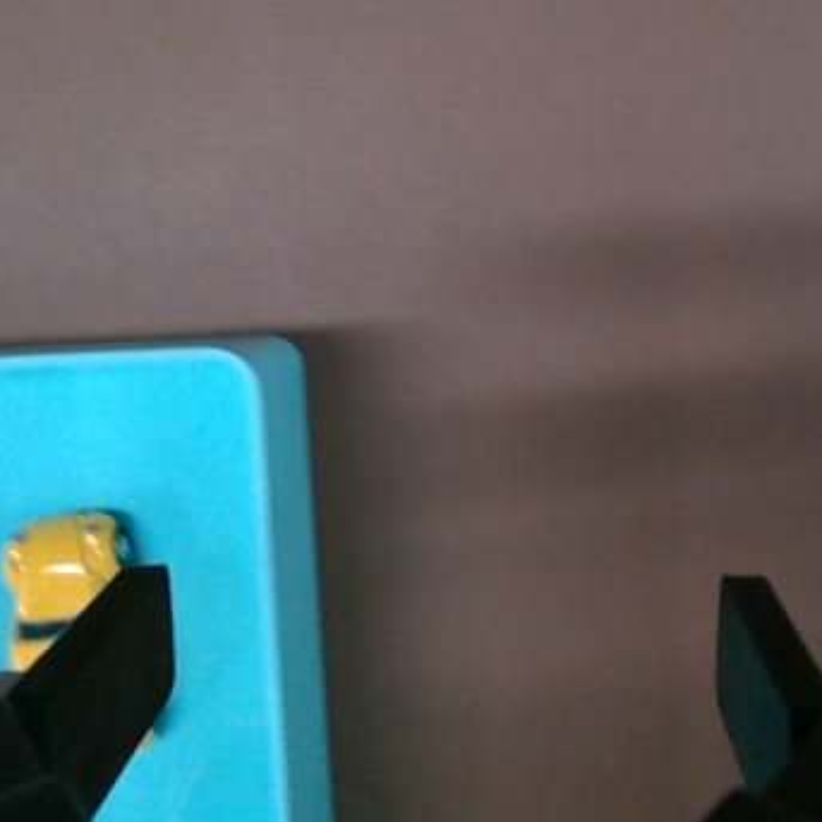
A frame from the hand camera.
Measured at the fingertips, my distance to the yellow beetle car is twenty-eight centimetres.
